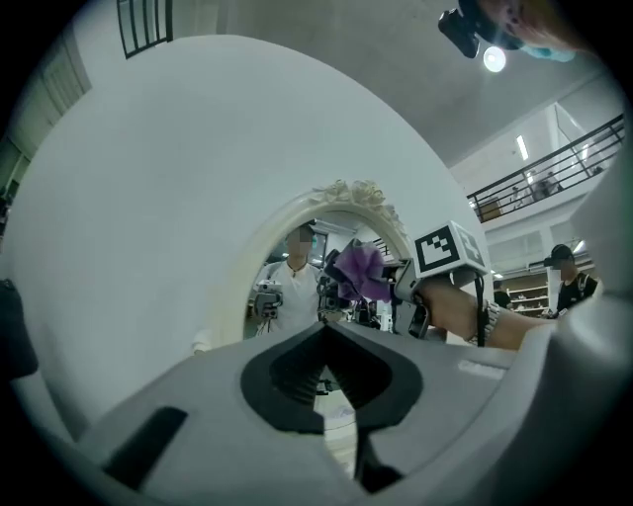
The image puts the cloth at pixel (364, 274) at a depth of 295 millimetres.
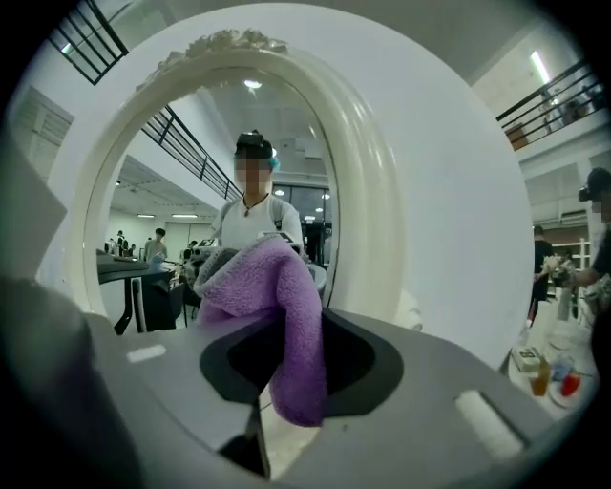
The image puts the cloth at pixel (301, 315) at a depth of 90 millimetres.
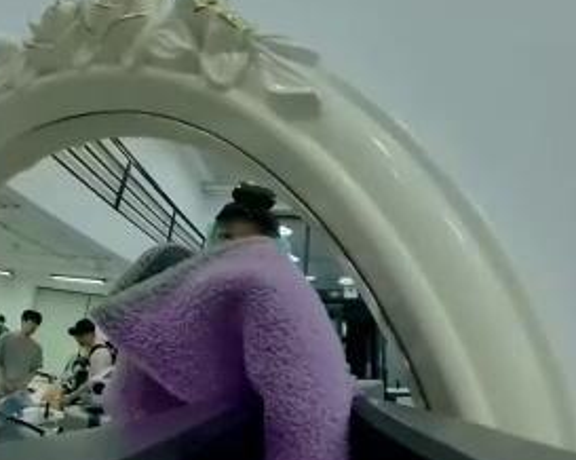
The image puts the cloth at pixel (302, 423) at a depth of 85 millimetres.
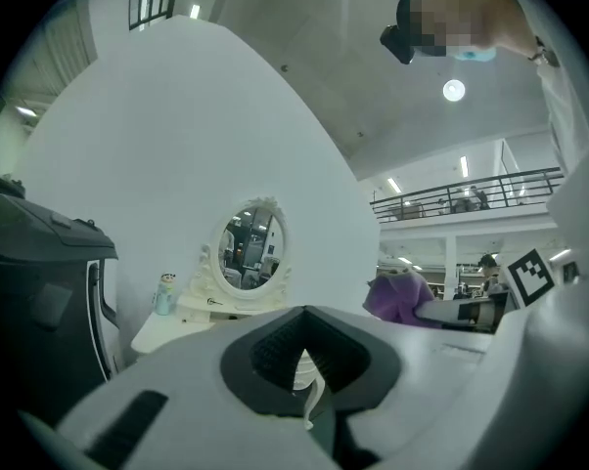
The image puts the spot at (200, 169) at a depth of 794 millimetres.
